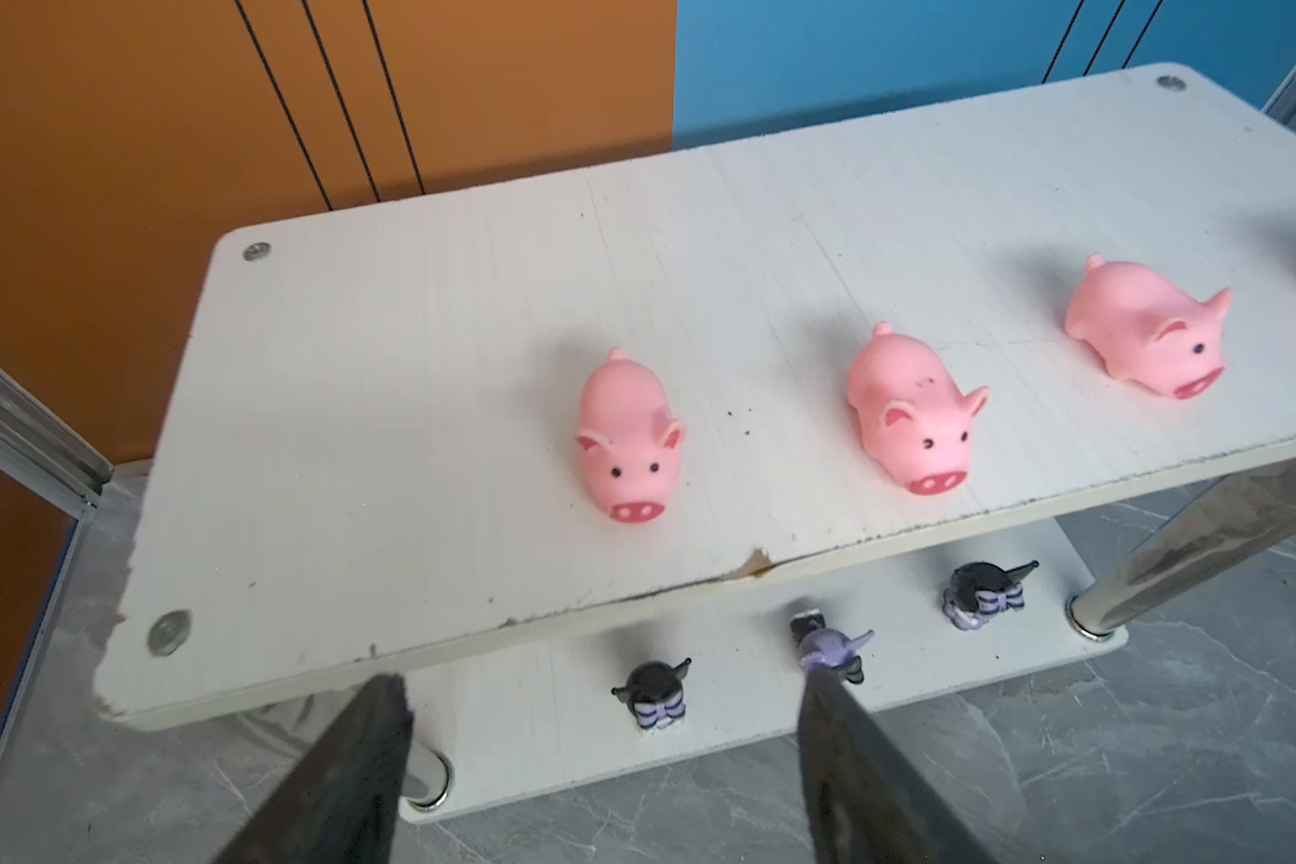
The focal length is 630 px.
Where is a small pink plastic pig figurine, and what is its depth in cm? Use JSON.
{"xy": [906, 401], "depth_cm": 18.7}
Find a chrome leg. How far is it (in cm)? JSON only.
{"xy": [1254, 506], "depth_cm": 30.7}
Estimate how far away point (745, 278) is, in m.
0.257
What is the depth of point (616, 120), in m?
0.483
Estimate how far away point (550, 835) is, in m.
0.434
